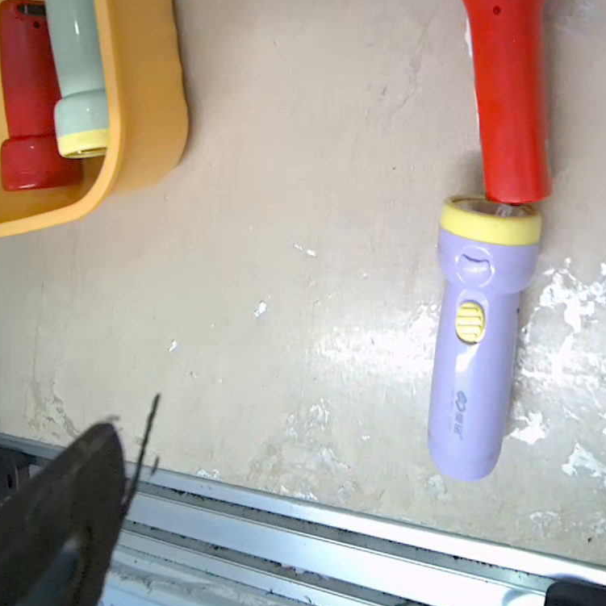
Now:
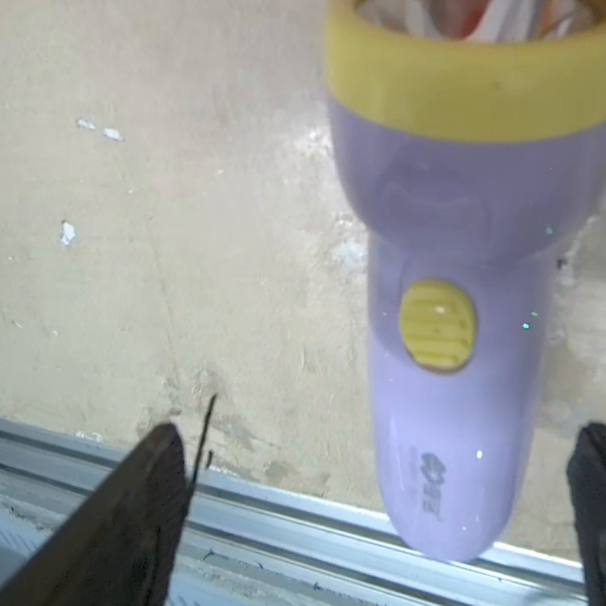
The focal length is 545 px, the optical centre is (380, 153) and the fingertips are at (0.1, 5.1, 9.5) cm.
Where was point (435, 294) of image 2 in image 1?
[470, 304]
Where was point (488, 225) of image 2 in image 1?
[493, 275]
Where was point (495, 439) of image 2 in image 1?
[490, 388]
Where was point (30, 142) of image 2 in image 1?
[260, 254]
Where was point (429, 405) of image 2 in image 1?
[463, 363]
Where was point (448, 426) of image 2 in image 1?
[470, 375]
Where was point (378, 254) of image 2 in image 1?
[450, 288]
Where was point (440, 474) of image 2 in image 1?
[464, 404]
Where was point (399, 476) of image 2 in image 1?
[444, 414]
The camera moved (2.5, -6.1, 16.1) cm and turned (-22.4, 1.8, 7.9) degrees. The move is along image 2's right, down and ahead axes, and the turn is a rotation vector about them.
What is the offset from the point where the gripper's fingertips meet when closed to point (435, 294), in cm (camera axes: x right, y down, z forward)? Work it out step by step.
Match in image 1: (470, 304)
Lens distortion: small, but non-square pixels can throw off triangulation
Depth ~ 8.8 cm
Right of the camera ~ 0.9 cm
Down from the camera ~ 2.1 cm
From the fingertips = (right, down, depth) - fingertips = (0.9, 2.1, 8.8) - (0.1, 5.1, 9.5) = (0.8, -3.0, -0.7) cm
Between the fingers? no
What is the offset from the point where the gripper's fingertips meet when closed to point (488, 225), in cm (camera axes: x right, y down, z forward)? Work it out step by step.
Match in image 1: (493, 275)
Lens distortion: small, but non-square pixels can throw off triangulation
Depth ~ 7.8 cm
Right of the camera = (x - centre x) * depth / focal length = (488 - 380) * 7.8 / 545 = 1.5 cm
Down from the camera = (y - centre y) * depth / focal length = (225 - 153) * 7.8 / 545 = 1.0 cm
From the fingertips = (right, down, depth) - fingertips = (1.5, 1.0, 7.8) - (0.1, 5.1, 9.5) = (1.4, -4.1, -1.7) cm
Between the fingers? no
